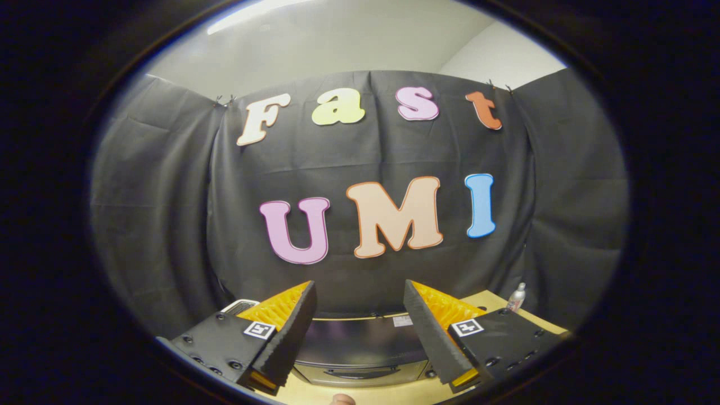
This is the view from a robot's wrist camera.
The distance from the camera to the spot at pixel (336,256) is 68 centimeters.
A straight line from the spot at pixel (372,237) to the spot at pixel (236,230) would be 61 centimeters long.
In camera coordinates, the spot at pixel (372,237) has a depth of 68 centimeters.
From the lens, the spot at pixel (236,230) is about 69 centimeters away.
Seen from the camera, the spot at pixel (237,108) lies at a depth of 71 centimeters.
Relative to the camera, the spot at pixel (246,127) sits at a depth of 71 centimeters.
